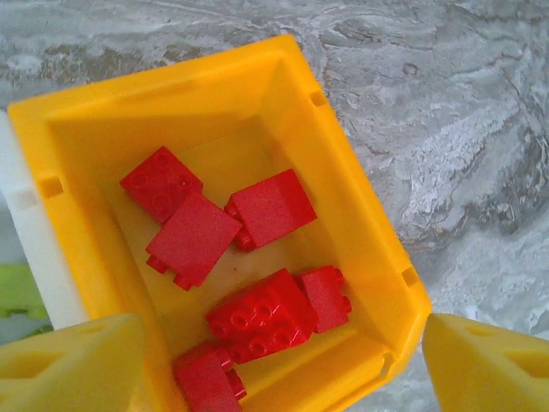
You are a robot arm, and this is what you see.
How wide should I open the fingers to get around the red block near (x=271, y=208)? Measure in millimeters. 39 mm.
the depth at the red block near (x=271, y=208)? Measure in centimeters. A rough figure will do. 18 cm.
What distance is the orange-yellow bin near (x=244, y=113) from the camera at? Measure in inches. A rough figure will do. 8 in.
